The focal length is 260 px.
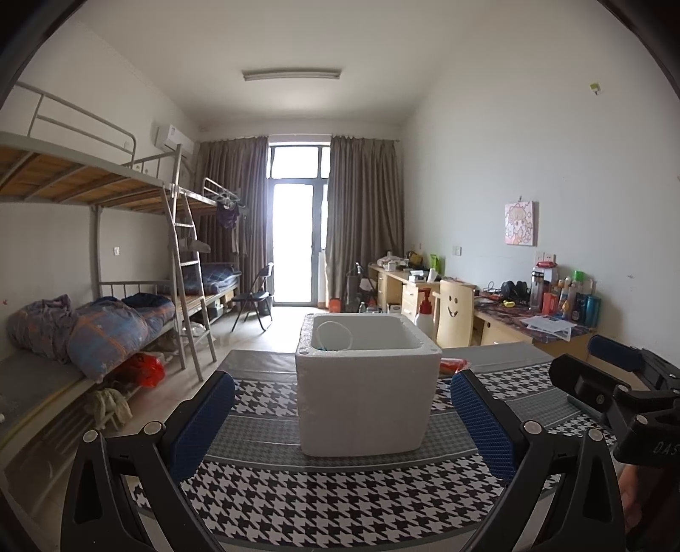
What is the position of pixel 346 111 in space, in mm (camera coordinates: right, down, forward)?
(61, -2790, 3267)

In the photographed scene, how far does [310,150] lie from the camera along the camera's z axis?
3.754m

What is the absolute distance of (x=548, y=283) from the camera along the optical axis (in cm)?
113.0

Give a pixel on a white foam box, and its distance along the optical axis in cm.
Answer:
(367, 382), 28.5 cm

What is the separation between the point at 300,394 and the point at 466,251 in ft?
7.563

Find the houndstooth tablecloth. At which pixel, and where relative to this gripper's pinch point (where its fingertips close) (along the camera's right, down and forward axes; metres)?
(297, 501), offset (-0.051, 0.202, 0.099)

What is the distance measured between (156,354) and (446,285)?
2.221 meters

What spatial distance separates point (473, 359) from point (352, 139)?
3.987m

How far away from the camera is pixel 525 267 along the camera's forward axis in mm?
1430

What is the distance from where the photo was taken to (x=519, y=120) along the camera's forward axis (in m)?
1.209

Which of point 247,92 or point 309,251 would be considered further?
point 309,251

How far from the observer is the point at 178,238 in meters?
1.760

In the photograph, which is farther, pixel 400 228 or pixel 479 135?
pixel 400 228

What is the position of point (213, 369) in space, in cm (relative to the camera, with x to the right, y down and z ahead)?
(-107.0, 61.8, 193.4)

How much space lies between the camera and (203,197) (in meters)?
2.215

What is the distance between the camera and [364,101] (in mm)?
2949

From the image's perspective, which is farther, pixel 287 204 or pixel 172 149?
pixel 287 204

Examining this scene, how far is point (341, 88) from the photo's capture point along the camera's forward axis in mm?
2635

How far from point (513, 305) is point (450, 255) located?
1.388 m
